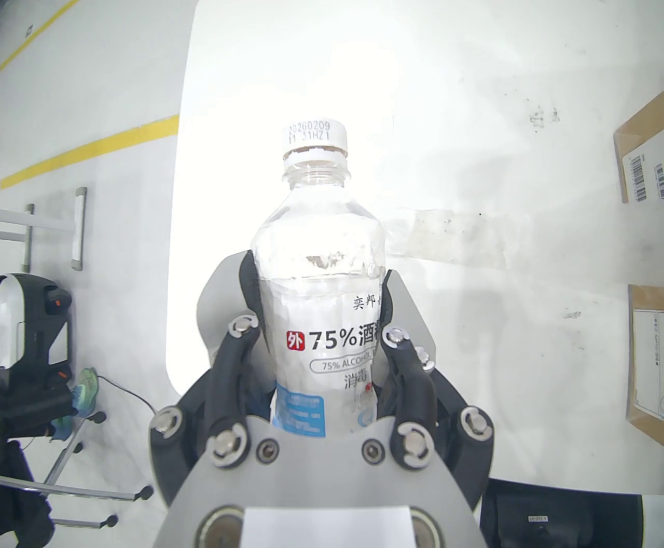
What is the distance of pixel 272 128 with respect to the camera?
10.93 inches

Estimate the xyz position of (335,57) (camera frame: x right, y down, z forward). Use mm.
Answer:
(13, -234, 254)

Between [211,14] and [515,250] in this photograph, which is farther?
[211,14]

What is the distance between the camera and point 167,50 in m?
1.150

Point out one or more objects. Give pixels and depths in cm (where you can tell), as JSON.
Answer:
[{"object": "clear plastic bottle", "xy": [316, 229]}, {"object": "white table", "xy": [467, 156], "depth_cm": 21.4}]

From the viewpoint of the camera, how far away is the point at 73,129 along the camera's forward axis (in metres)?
1.391

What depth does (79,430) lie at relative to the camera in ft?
3.782

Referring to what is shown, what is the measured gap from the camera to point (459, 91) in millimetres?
216

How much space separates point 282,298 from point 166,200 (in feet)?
4.267

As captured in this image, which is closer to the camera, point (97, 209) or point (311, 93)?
point (311, 93)

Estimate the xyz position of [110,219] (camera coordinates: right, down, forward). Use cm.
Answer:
(-111.9, -29.9, 124.9)

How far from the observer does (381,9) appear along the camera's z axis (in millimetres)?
239

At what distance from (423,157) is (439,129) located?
0.029 meters

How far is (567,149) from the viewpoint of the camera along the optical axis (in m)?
0.188

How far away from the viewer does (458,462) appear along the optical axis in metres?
0.061

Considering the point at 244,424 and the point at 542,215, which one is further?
the point at 542,215

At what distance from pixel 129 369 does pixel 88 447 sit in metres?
0.678

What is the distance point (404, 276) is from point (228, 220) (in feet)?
0.694
